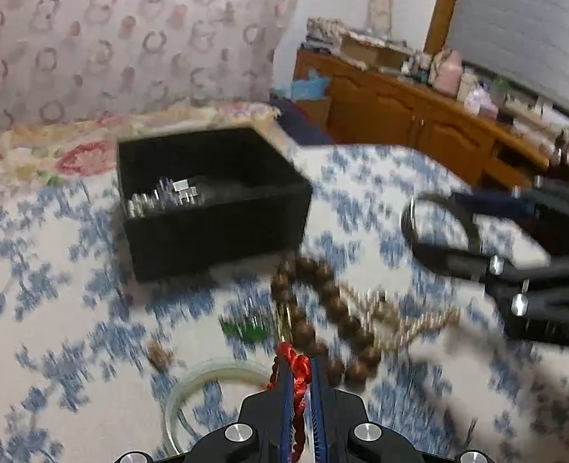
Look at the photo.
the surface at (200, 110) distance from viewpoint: 138 cm
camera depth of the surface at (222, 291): 22 cm
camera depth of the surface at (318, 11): 203 cm
